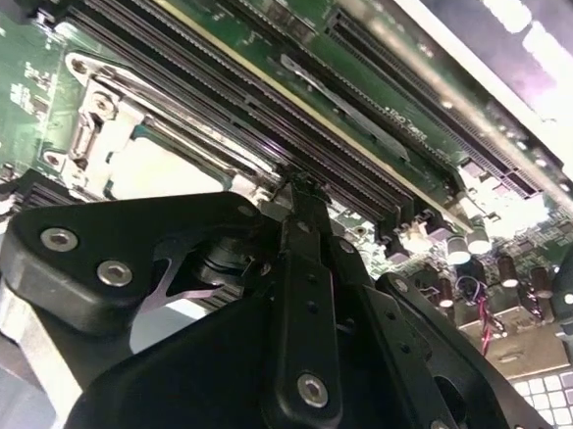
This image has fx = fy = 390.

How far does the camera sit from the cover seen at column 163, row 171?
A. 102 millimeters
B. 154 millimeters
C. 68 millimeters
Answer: B
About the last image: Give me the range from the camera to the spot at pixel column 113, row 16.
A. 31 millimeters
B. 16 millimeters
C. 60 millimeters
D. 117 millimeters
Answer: D
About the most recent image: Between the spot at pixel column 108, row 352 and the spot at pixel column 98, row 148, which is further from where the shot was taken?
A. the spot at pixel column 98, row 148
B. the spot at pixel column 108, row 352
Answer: A
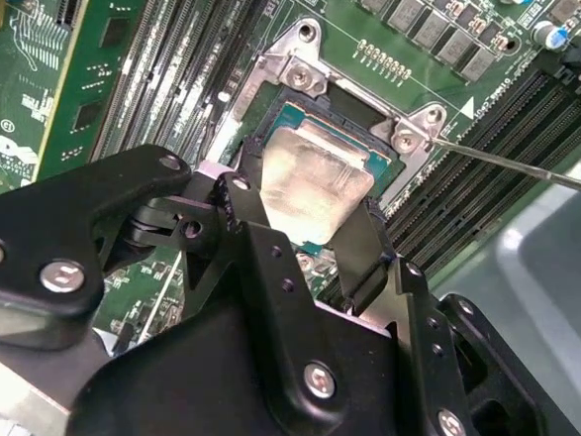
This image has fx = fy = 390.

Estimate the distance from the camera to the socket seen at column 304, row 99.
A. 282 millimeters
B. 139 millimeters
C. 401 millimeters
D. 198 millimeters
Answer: B
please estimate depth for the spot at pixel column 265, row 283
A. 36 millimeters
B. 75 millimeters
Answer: B
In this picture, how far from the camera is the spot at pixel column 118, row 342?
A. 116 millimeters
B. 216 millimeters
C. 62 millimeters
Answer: B
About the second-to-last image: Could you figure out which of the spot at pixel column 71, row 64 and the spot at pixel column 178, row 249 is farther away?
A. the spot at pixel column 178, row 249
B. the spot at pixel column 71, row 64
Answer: B
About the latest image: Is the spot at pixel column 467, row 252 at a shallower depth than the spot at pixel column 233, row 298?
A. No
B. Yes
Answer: A
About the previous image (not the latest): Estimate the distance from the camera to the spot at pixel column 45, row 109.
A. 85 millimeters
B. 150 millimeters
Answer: B
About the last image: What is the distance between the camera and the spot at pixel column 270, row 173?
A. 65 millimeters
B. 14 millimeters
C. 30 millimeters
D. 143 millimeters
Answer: D
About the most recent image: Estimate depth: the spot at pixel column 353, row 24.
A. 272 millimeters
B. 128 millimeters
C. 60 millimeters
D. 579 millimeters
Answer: B
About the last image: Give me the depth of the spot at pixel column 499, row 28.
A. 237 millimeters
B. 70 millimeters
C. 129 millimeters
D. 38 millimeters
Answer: C
